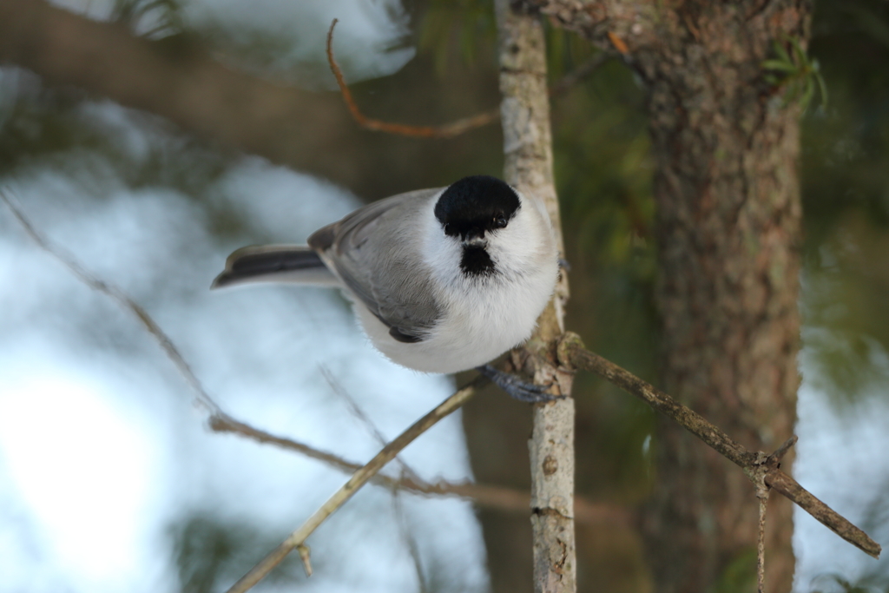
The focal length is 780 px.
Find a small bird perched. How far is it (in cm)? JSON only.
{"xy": [431, 273], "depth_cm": 20.1}
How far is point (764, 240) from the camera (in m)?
0.199
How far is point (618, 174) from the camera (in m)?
0.237
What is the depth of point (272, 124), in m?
0.285
